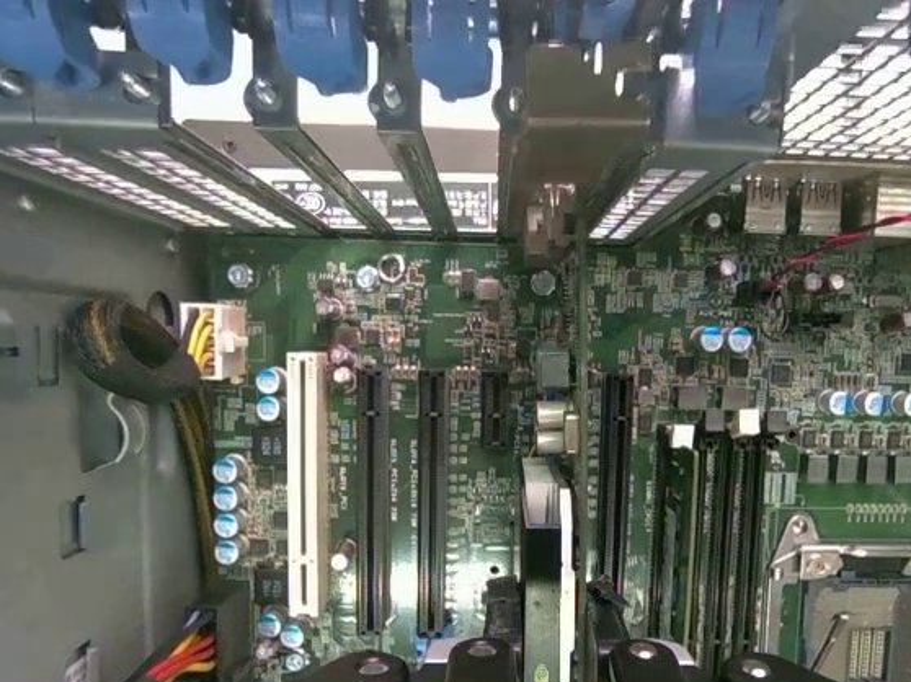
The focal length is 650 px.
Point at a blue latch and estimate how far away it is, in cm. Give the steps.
Pixel: (451, 39)
Edge pixels: (413, 51), (490, 51)
Size in the image = 490 - 413 = 77 px
Real size: about 1.1 cm
Depth = focal length * real size / size in the image = 650 * 1.1 / 77 = 9.3 cm
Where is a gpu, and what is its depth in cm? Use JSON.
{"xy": [547, 571], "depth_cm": 12.8}
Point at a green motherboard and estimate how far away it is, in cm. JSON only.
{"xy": [475, 325], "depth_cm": 21.7}
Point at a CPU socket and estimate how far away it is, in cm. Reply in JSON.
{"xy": [866, 628], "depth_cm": 22.9}
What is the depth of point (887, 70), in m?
0.12
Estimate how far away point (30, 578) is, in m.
0.14
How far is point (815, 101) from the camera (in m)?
0.14
